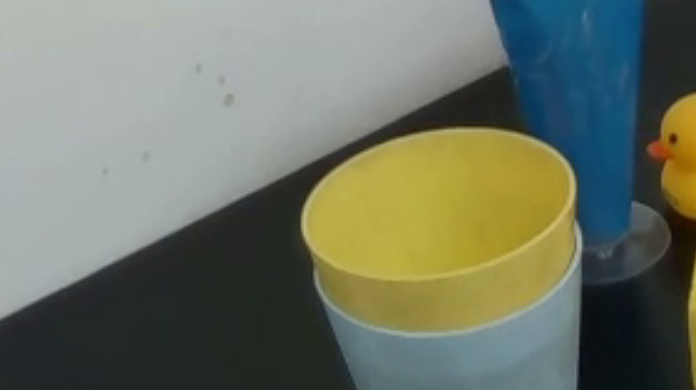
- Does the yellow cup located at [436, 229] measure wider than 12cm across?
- no
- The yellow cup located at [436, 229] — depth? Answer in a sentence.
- Along the camera's viewing axis, the yellow cup located at [436, 229] is 48.0cm out.
